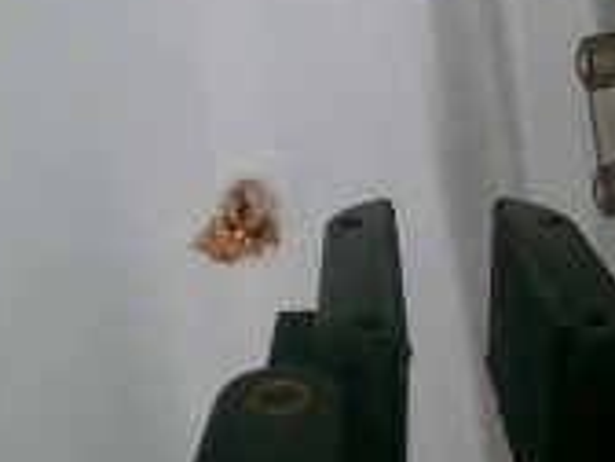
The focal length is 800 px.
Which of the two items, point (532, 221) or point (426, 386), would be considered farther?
point (426, 386)

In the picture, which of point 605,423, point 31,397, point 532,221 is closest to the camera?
point 605,423

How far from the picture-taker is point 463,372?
192 mm

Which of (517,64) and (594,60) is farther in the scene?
(517,64)

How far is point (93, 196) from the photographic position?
0.628 feet

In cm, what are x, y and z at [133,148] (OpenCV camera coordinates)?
(-4.1, -2.0, 19.2)

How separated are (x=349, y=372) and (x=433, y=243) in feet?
0.399

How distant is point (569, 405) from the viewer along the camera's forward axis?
0.241 ft

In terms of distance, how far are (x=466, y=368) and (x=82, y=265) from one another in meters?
0.094

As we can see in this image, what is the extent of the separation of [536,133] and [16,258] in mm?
128

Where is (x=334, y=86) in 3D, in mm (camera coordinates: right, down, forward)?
(7, -35, 193)

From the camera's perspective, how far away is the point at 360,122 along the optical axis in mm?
193

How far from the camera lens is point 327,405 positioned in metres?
0.068

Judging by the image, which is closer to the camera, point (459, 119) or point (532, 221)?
point (532, 221)

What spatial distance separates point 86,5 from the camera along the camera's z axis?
0.192 metres

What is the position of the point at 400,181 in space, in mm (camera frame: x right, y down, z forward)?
(23, -12, 193)

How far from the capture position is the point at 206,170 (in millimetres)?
192

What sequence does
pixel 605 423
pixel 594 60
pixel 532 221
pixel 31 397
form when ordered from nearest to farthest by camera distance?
pixel 605 423, pixel 532 221, pixel 594 60, pixel 31 397

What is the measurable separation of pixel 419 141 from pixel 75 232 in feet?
0.277

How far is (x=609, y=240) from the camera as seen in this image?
7.63 inches

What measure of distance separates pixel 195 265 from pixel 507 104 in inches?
3.37

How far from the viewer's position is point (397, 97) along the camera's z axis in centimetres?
19.4

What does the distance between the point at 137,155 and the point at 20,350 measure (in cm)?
5.2
